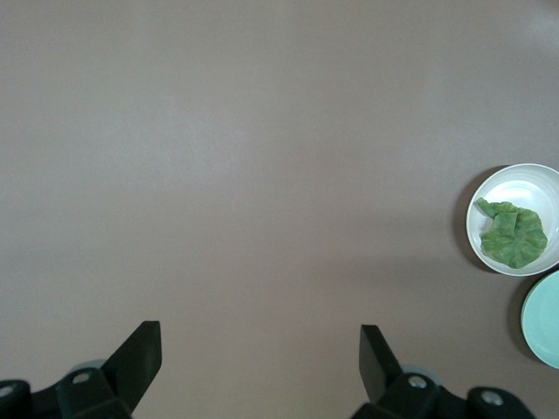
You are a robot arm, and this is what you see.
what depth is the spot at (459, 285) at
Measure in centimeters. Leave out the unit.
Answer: 62.7
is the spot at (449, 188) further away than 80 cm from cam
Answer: no
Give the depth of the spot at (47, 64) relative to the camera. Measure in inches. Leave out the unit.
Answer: 23.5
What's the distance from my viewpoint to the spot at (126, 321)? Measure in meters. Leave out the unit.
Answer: 0.645
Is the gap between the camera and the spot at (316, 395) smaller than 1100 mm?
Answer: yes
